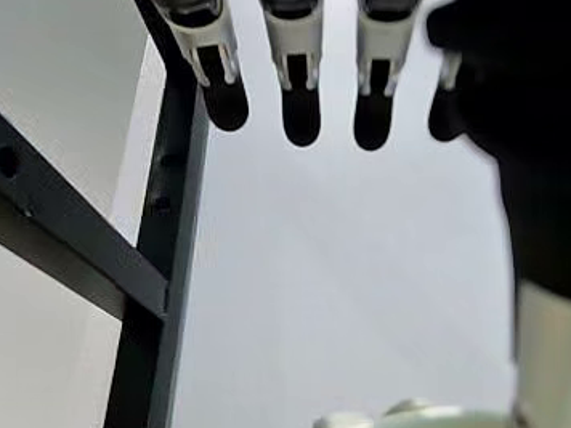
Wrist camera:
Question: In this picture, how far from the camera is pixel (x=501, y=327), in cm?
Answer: Approximately 24.0 cm.

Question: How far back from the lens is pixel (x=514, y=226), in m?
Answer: Somewhere near 0.059 m.

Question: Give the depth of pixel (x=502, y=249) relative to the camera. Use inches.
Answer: 10.6 in or so.

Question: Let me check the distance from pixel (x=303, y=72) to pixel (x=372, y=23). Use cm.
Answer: That's roughly 4.8 cm.

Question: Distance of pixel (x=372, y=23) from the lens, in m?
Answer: 0.173 m, roughly.

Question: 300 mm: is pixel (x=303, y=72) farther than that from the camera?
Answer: no

